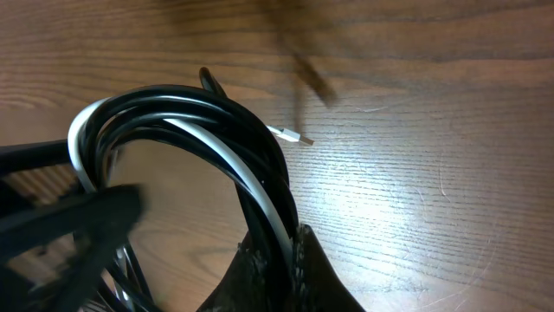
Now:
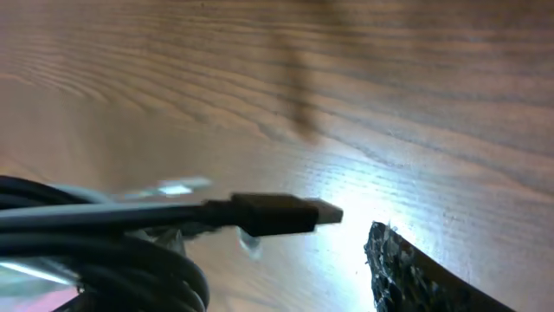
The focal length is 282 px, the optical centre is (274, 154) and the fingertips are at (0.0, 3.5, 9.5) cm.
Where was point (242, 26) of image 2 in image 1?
[153, 10]
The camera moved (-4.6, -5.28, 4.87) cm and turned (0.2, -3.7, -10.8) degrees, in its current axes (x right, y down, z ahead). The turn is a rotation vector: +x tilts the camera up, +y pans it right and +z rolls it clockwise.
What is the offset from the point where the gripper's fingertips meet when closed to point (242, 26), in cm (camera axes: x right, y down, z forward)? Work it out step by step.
Same point in image 1: (153, 10)
Lens distortion: small
With the camera's turn undone = (153, 10) rotated by (-0.2, 3.7, 10.8) degrees = (202, -4)
Parallax in x = 202 - 242 = -40 px
Pixels from centre = 202 - 274 = -72 px
Depth = (focal length × move right - pixels from centre × move ahead) / parallax = (282 × (-4.6) - (-72) × 4.87) / (-40) = (-1297.2 - (-350.64)) / (-40) = -946.56 / (-40) = 23.7 cm
Right of the camera = (x - centre x) × depth / focal length = (242 - 274) × 23.7 / 282 = -2.7 cm
Down from the camera = (y - centre y) × depth / focal length = (26 - 154) × 23.7 / 282 = -10.8 cm
From the fingertips = (right, down, depth) - fingertips = (-2.7, -10.8, 23.7) - (0.0, 3.5, 9.5) = (-2.7, -14.3, 14.2) cm
If I closed now, would that point be between the fingertips? no
